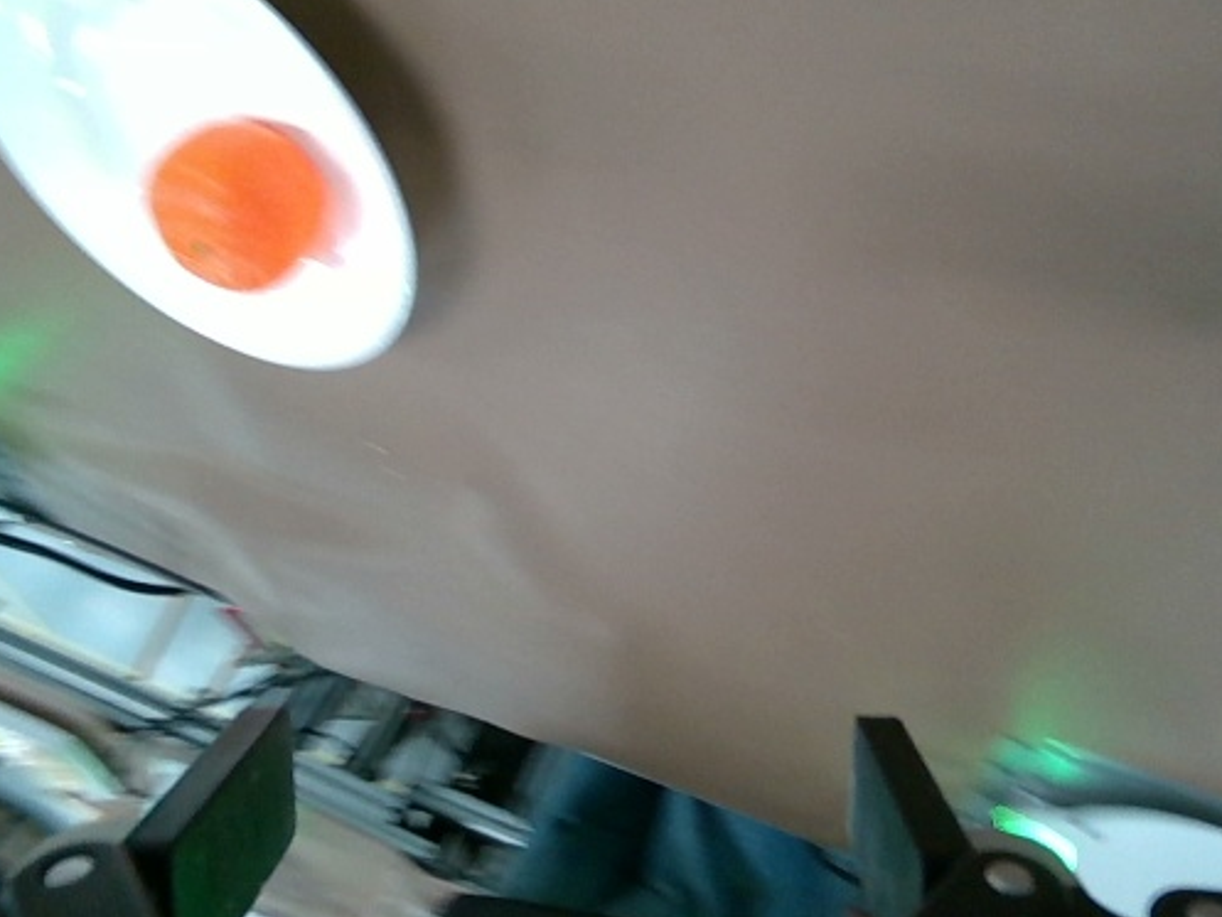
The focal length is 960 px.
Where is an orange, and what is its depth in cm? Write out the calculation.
Pixel: (239, 195)
Edge pixels: (187, 135), (291, 266)
Size in the image = √((291 − 187)² + (266 − 135)²) = 167 px
Real size ≈ 6.5 cm
Distance = focal length × real size ÷ size in the image = 960 × 6.5 ÷ 167 = 37.4 cm
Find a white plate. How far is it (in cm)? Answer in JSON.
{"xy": [99, 40], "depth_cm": 40.2}
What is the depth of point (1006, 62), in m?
0.28
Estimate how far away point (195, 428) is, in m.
0.64
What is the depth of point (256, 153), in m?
0.39
